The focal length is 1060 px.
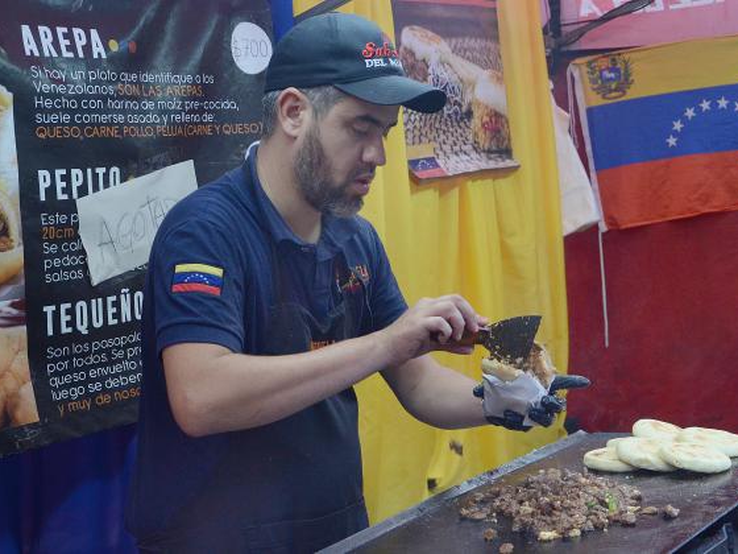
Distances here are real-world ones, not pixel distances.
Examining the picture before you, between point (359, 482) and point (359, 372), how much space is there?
18.1 inches

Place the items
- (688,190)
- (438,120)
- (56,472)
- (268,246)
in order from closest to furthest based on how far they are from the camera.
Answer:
(268,246) → (56,472) → (438,120) → (688,190)

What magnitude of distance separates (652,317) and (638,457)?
3680 mm

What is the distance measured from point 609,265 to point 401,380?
385 centimetres

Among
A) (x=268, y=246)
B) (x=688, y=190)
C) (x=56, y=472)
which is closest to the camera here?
(x=268, y=246)

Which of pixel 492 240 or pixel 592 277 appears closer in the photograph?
pixel 492 240

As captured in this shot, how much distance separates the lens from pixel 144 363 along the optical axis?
236 centimetres

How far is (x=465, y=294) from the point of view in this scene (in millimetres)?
5101

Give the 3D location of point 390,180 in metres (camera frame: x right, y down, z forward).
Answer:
(0.09, -0.39, 4.32)

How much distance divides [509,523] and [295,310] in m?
0.68

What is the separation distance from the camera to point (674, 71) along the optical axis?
600 centimetres

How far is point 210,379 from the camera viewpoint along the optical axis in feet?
6.97

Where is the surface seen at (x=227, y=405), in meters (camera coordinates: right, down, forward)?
(-0.28, 0.26, 2.14)

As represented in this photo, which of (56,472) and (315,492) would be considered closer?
(315,492)

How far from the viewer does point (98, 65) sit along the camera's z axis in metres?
3.07

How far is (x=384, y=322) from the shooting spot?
9.12ft

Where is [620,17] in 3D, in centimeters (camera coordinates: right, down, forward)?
(144, -149, 602)

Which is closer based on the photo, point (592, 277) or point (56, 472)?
point (56, 472)

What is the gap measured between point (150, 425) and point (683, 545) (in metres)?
1.15

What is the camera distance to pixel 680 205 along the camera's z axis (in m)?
6.10

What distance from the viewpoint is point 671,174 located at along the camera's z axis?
6.09 m

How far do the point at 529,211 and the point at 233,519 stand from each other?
11.1 feet

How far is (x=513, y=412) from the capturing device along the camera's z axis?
261 centimetres
